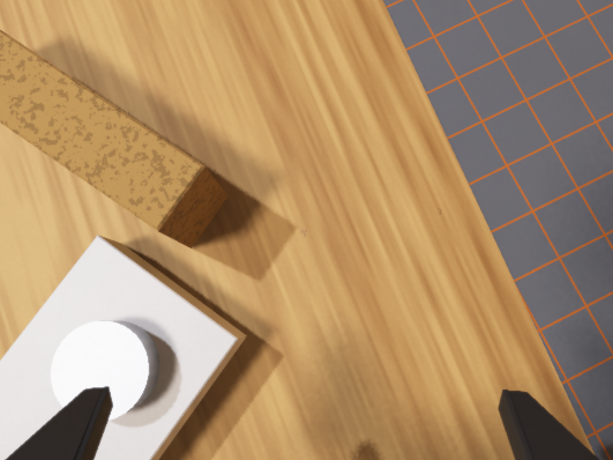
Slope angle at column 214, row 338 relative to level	0 deg
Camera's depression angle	82 deg
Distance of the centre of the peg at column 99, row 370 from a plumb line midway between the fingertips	0.059m
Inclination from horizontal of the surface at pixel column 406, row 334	0 deg
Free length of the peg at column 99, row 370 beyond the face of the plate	0.012m
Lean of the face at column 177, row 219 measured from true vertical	0 deg
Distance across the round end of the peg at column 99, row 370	0.027m
